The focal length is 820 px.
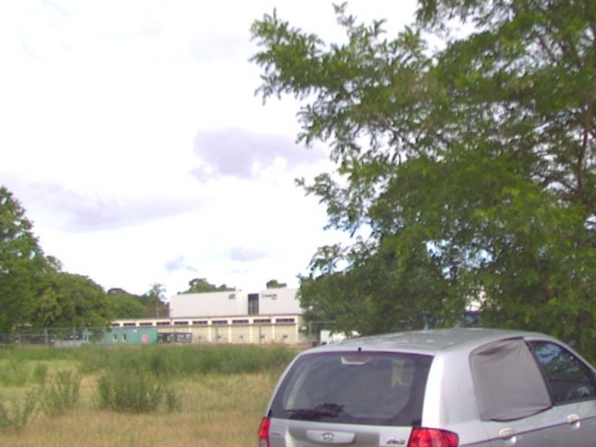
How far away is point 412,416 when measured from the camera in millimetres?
4390

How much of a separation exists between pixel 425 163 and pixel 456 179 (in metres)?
0.66

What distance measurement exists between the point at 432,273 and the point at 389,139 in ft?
6.13

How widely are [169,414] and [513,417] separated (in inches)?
370

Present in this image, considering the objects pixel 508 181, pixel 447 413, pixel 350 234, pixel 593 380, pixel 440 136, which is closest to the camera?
pixel 447 413

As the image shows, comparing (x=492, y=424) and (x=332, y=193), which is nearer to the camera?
(x=492, y=424)

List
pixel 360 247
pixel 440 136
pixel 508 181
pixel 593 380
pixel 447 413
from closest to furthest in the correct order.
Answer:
pixel 447 413
pixel 593 380
pixel 508 181
pixel 440 136
pixel 360 247

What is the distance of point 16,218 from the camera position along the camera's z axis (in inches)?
2344

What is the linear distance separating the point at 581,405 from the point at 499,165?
3.85 m

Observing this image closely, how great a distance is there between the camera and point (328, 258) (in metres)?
10.1

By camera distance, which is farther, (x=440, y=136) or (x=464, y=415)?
(x=440, y=136)

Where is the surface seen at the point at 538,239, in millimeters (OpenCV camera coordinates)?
(2401, 148, 8077)

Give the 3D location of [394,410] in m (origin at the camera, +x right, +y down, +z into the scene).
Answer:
(0.58, 1.07, 4.74)

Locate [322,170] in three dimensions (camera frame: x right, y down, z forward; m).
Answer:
(0.39, -0.76, 12.58)

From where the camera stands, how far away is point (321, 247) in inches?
440

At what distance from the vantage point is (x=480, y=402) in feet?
14.9

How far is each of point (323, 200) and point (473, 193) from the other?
4.46 meters

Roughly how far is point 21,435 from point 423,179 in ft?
24.5

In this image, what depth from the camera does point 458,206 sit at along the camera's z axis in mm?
8449

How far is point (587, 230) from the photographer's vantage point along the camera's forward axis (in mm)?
8391

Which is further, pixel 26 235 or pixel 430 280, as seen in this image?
pixel 26 235

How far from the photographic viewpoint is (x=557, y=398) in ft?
17.3

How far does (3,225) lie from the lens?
188ft
